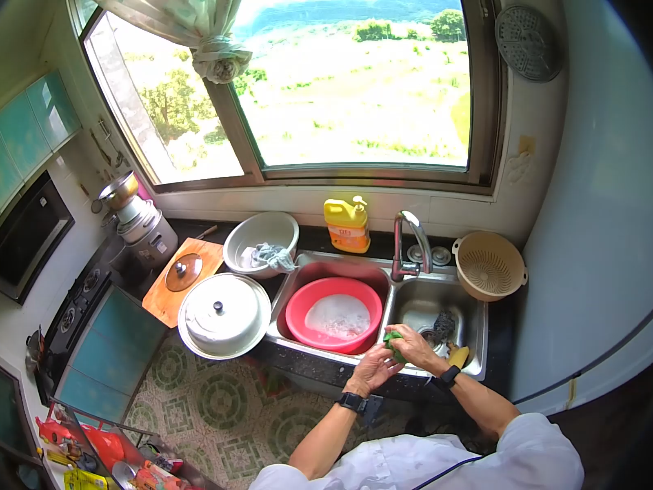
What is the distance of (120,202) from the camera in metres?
0.844

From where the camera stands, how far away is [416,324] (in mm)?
902

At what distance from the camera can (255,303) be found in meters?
0.794

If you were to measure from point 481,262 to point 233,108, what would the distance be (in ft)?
3.444

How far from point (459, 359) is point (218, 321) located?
78.3 centimetres

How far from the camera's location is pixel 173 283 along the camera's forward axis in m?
0.976

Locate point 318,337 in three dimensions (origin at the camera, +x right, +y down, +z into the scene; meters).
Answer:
(-0.027, 0.349, 0.901)

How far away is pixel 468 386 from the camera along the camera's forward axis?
37.0 cm

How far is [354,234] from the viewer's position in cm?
87.5

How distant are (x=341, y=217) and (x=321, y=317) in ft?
1.326

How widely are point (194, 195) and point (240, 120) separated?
607 millimetres

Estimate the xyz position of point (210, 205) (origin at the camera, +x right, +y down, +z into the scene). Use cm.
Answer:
(-59.3, -20.1, 117.9)

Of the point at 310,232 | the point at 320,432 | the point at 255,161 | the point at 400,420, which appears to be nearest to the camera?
the point at 320,432

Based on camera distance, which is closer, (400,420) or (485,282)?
(485,282)

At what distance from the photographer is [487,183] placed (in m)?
0.675

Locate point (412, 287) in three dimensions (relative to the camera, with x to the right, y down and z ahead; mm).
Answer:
(340, 167, 936)

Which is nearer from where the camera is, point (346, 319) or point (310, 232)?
point (346, 319)

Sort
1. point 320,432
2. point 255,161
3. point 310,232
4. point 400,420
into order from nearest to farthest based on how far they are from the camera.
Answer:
point 320,432, point 255,161, point 400,420, point 310,232

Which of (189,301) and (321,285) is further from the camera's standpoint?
(321,285)

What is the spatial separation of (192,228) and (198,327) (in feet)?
2.489

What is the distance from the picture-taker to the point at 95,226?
4.338ft

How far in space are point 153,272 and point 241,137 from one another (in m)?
1.117

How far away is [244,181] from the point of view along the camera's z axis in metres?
1.004
